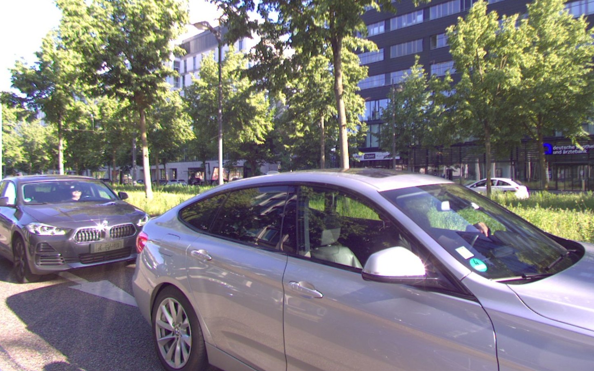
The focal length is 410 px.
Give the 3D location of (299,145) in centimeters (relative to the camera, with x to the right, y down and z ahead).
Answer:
(21, -371, 3815)

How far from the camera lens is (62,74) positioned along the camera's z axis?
22264 mm

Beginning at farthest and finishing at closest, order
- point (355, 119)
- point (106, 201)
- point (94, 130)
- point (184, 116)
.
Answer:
point (94, 130) > point (184, 116) > point (355, 119) > point (106, 201)

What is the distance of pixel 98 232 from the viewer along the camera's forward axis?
596 centimetres

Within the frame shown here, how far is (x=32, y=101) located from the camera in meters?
22.5

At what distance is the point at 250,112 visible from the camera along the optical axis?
98.7 ft

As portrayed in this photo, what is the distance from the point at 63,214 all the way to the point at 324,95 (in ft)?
65.0

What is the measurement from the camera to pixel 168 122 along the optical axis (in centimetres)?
3742

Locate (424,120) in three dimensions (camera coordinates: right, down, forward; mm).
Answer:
(9911, -4901, 31119)

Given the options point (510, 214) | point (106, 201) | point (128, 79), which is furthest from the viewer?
point (128, 79)

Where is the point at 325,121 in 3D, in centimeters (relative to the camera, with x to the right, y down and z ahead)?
(192, -421, 2706)

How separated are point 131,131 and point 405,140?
24695 mm

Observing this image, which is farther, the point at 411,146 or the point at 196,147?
the point at 196,147

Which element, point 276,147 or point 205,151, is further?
point 205,151

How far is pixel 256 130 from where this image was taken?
3367 cm

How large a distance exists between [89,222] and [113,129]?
4112 centimetres

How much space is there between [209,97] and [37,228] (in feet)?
82.9

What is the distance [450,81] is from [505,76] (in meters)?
2.28

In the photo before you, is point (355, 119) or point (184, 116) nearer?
point (355, 119)

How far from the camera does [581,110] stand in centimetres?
2370

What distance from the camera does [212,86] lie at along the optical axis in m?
33.1

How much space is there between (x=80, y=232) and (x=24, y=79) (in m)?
20.7

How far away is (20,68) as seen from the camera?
72.6 feet
